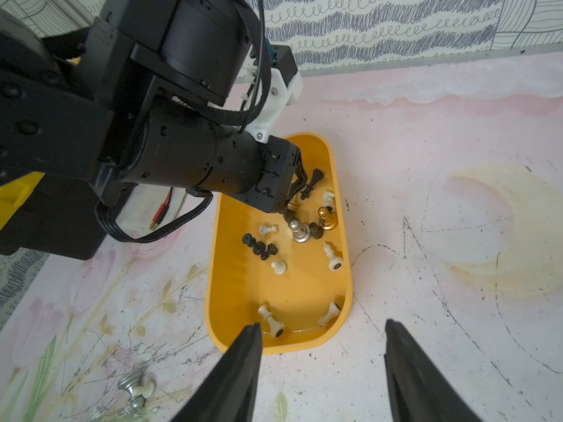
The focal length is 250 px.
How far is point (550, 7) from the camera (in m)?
0.350
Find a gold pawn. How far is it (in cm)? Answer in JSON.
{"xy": [328, 219], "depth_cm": 33.0}
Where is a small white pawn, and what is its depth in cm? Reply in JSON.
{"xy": [277, 327], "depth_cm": 28.8}
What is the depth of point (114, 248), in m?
0.446
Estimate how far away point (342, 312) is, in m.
0.228
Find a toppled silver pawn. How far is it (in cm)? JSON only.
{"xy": [129, 384], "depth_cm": 30.7}
